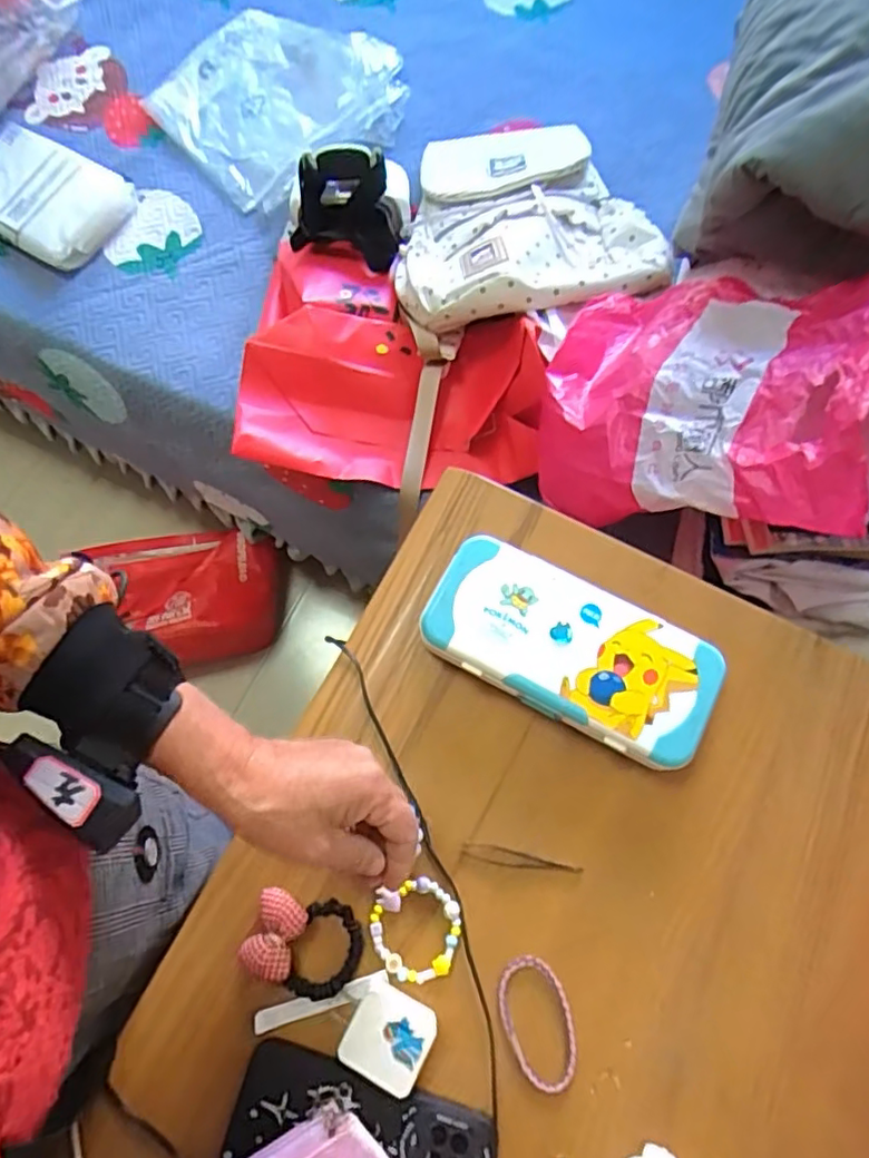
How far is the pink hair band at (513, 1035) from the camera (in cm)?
43.5
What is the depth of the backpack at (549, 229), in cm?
83.9
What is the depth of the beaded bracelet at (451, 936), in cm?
45.1
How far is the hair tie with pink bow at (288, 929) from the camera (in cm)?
44.3
